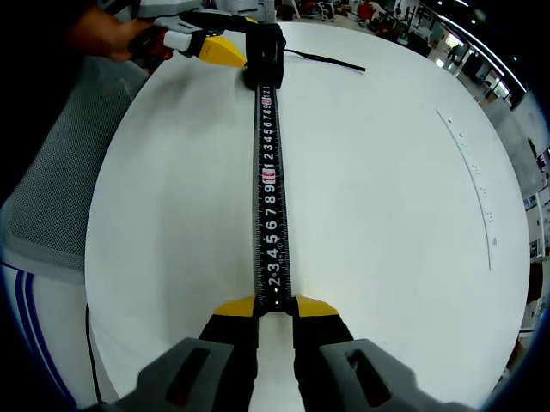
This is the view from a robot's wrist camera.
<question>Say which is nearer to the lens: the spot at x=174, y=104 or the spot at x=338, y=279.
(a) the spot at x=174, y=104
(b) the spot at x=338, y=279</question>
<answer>b</answer>
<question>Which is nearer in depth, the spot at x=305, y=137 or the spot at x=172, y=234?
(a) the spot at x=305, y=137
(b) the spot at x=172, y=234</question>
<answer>b</answer>
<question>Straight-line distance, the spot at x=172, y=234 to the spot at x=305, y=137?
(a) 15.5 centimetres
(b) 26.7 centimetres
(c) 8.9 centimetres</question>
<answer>a</answer>
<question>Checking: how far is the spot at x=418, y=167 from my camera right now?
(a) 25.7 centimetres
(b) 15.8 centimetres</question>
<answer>b</answer>
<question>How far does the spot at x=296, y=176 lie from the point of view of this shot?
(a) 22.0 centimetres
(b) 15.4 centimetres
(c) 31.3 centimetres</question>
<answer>b</answer>
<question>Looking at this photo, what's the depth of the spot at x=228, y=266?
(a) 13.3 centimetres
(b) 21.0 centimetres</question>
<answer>a</answer>
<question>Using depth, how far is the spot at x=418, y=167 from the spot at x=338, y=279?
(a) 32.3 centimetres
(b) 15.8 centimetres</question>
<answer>b</answer>
